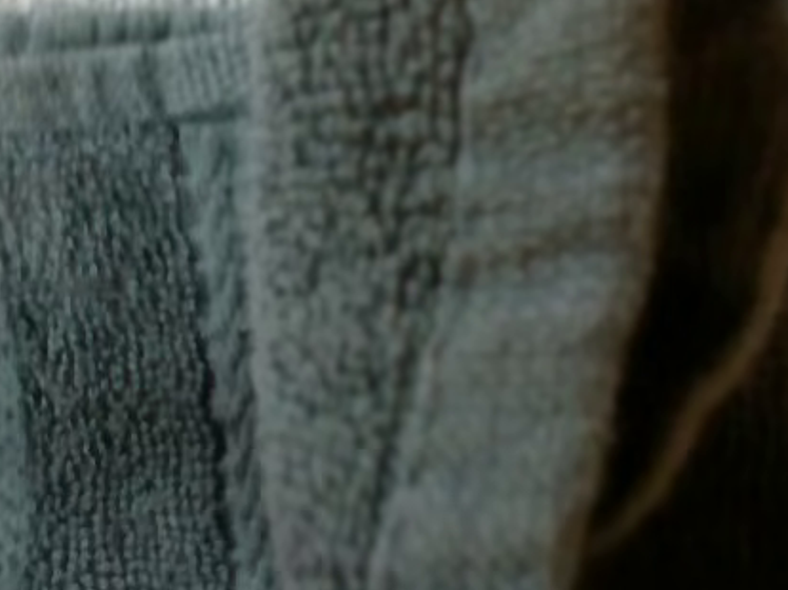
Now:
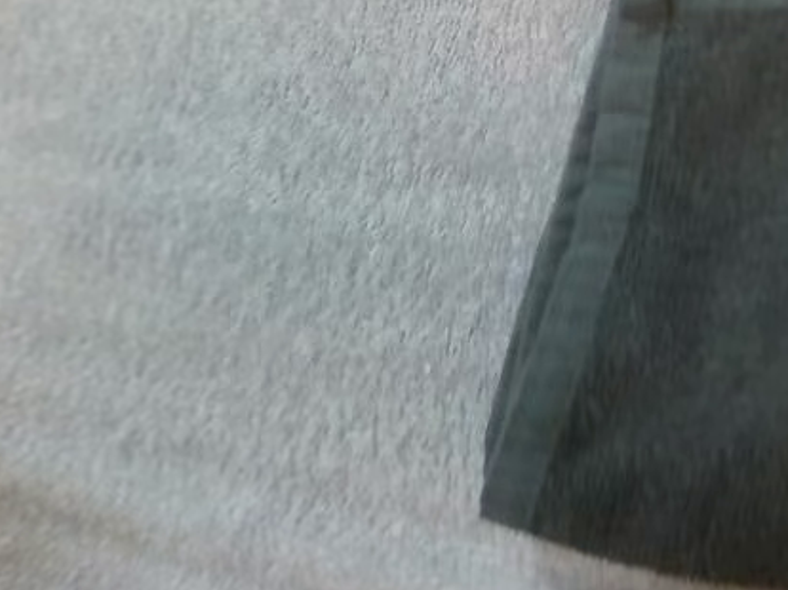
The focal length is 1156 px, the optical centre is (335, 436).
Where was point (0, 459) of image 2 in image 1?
out of view
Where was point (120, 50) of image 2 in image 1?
out of view
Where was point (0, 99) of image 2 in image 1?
out of view
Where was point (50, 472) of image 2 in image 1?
out of view
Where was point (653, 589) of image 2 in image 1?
out of view
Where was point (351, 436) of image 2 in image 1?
out of view
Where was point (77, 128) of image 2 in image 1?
out of view
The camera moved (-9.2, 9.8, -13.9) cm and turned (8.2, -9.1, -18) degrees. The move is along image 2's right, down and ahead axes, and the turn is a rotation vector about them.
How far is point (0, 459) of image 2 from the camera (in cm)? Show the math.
Match in image 1: out of view, so can't triangulate
Depth by eye ≈ 43.1 cm
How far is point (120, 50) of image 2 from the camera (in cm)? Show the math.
Match in image 1: out of view, so can't triangulate
Depth by eye ≈ 41.0 cm
